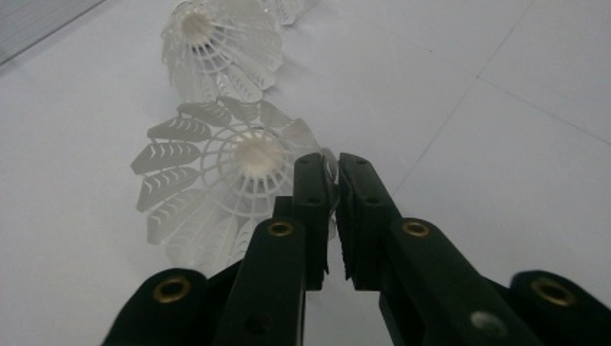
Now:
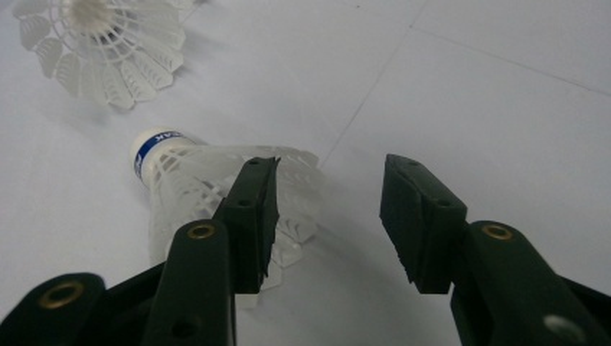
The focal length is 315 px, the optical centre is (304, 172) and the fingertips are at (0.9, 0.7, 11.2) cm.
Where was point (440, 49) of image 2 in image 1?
[502, 102]
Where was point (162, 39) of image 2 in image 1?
[258, 60]
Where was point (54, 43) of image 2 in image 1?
[172, 55]
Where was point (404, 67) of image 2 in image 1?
[469, 114]
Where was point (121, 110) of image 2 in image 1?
[214, 118]
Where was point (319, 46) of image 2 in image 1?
[394, 84]
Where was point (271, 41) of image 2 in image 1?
[352, 72]
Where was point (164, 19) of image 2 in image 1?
[265, 43]
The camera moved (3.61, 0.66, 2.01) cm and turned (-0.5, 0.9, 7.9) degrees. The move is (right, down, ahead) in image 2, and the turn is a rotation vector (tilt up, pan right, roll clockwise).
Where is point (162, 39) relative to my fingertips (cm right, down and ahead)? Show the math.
In image 1: (258, 60)
Lens distortion: small
Without the rotation = (258, 60) rotated by (0.5, -0.9, -7.9) degrees = (238, 64)
Disparity in x = 238 - 162 = 76 px
Pixels from centre = 238 - 304 = -66 px
Depth = (focal length * move right - pixels from centre * move ahead) / disparity = (315 * 3.61 - (-66) * 2.01) / 76 = (1137.15 - (-132.66)) / 76 = 1269.81 / 76 = 16.7 cm
Right of the camera: about -7.7 cm
Down from the camera: about -7.1 cm
From the fingertips = (right, down, depth) - fingertips = (-7.7, -7.1, 16.7) - (0.9, 0.7, 11.2) = (-8.6, -7.8, 5.5) cm
If I closed now, would that point be between the fingertips? no
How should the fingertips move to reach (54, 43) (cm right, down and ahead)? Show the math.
In image 1: (172, 55)
Lens distortion: small
Without the rotation = (172, 55) rotated by (0.5, -0.9, -7.9) degrees = (151, 71)
Disparity in x = 151 - 54 = 97 px
Pixels from centre = 151 - 304 = -153 px
Depth = (focal length * move right - pixels from centre * move ahead) / disparity = (315 * 3.61 - (-153) * 2.01) / 97 = (1137.15 - (-307.53)) / 97 = 1444.68 / 97 = 14.9 cm
Right of the camera: about -12.0 cm
Down from the camera: about -6.2 cm
From the fingertips = (right, down, depth) - fingertips = (-12.0, -6.2, 14.9) - (0.9, 0.7, 11.2) = (-12.9, -6.9, 3.7) cm
If I closed now, would that point be between the fingertips? no
